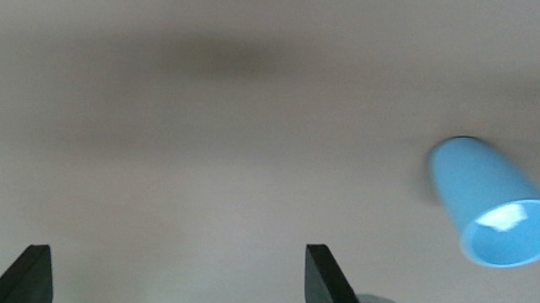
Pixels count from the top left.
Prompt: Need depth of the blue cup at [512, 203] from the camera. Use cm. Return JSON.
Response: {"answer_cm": 33.0}

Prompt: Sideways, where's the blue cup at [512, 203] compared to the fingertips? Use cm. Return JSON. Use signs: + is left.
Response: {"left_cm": -24.7}

